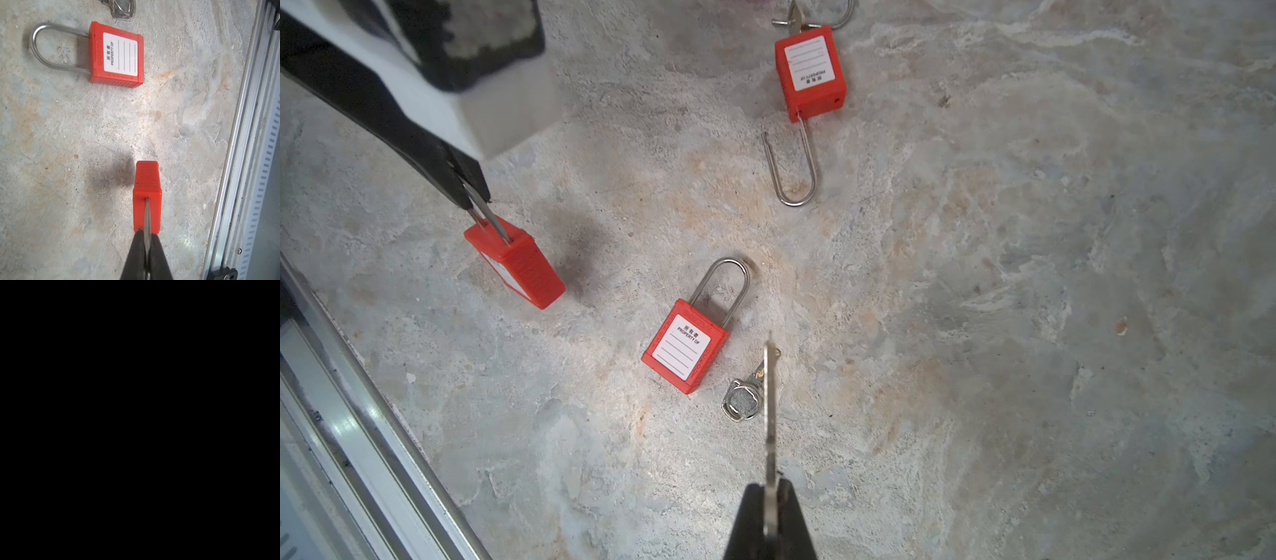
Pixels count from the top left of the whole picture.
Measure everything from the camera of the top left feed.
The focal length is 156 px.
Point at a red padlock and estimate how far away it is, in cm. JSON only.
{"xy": [147, 193], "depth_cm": 10.7}
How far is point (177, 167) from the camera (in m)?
0.202
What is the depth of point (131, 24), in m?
0.153
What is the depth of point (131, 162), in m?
0.170
